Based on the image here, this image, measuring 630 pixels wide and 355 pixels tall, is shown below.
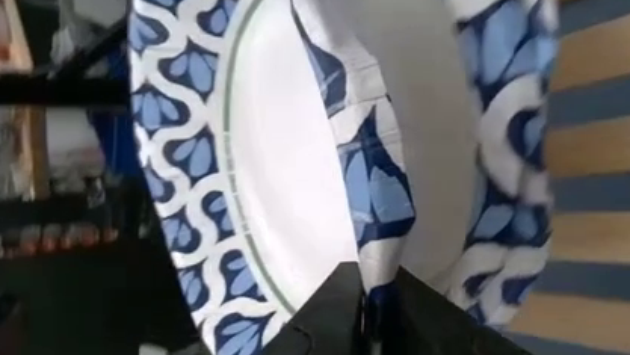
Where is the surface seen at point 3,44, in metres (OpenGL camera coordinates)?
(-1.668, 0.710, -2.688)

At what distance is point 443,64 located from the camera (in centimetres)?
11.1

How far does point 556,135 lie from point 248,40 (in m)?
0.109

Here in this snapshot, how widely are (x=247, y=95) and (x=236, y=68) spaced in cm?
1.1

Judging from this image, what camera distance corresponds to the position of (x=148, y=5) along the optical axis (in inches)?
7.32

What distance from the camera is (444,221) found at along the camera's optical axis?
11.1 centimetres

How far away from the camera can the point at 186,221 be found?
0.195 metres

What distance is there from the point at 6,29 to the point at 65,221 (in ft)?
7.862

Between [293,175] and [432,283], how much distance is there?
0.071 metres

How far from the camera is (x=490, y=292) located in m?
0.115

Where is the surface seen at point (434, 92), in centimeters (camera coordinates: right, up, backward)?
(2.7, 1.9, -11.0)

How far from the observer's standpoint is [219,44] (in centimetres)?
18.6

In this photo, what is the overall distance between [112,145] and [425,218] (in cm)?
275.1

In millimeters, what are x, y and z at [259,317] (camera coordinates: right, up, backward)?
(-20, -51, -176)

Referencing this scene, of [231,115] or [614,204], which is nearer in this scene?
[614,204]

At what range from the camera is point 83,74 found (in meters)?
0.709

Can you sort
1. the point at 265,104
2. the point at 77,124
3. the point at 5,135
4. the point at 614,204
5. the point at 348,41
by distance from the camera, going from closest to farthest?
1. the point at 348,41
2. the point at 614,204
3. the point at 265,104
4. the point at 5,135
5. the point at 77,124

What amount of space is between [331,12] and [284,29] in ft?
0.252

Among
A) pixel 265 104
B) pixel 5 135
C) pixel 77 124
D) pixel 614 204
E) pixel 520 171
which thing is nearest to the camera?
pixel 520 171

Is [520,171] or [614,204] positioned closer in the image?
[520,171]

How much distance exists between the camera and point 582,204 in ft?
0.487

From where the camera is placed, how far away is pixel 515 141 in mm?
107

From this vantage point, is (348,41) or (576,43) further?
(576,43)
